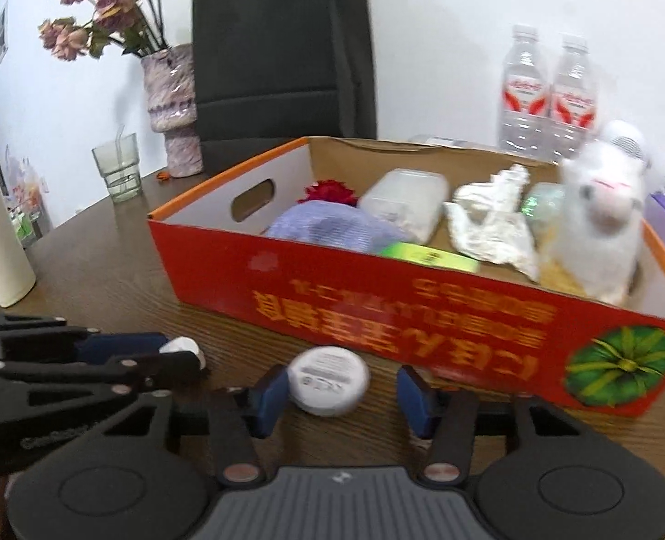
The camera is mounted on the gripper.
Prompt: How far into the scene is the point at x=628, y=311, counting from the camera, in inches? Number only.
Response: 3.8

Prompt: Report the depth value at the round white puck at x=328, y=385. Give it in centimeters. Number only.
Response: 16.1

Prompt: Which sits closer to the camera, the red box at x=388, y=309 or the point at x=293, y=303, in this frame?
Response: red box at x=388, y=309

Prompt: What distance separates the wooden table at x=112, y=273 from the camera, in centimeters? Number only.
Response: 29.2

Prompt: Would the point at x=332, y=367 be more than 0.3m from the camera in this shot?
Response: no

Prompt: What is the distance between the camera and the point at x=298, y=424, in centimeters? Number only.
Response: 15.2

